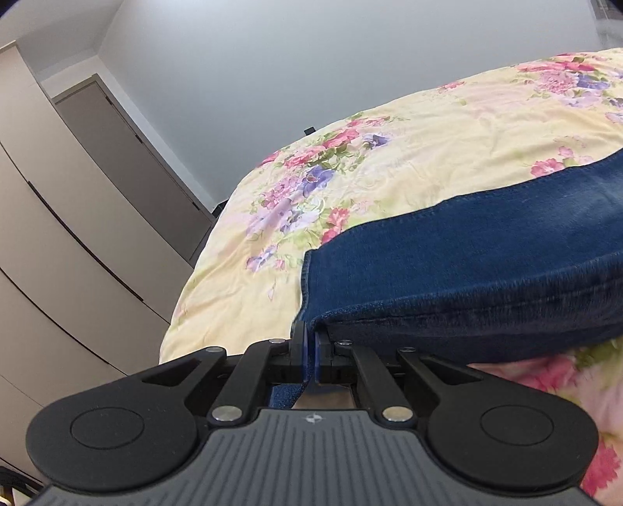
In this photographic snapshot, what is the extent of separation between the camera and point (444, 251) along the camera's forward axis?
0.337 metres

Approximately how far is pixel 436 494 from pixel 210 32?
242.6 centimetres

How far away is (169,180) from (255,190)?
2.080 meters

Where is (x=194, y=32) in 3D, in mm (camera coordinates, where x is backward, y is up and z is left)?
(-1554, 1729, 899)

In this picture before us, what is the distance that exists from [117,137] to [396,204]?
2577 mm

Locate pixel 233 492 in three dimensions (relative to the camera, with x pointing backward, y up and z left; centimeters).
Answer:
(-3.8, -4.1, 1.4)

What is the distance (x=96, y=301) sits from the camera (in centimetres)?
120.7

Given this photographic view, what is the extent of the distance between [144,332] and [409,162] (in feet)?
5.161

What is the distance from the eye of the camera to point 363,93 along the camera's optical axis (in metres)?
1.732

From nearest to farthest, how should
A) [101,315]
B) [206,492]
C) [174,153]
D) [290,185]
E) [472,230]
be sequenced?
[206,492], [472,230], [290,185], [101,315], [174,153]

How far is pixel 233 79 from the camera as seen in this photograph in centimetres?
184.4

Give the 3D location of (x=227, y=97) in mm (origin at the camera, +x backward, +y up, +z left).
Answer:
(-1973, 1283, 673)

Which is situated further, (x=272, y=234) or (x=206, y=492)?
(x=272, y=234)

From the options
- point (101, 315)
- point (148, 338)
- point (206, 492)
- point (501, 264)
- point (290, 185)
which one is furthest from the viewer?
point (148, 338)

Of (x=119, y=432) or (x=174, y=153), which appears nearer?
(x=119, y=432)

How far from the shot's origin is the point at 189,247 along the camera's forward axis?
252.0cm

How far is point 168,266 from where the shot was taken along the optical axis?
1.668 m

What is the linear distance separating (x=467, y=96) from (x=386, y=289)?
613mm

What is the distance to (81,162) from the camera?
3.949 ft

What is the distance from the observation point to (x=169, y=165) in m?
2.442

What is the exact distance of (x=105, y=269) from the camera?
1290 millimetres

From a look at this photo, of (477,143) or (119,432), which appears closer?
(119,432)

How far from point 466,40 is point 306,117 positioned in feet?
4.272
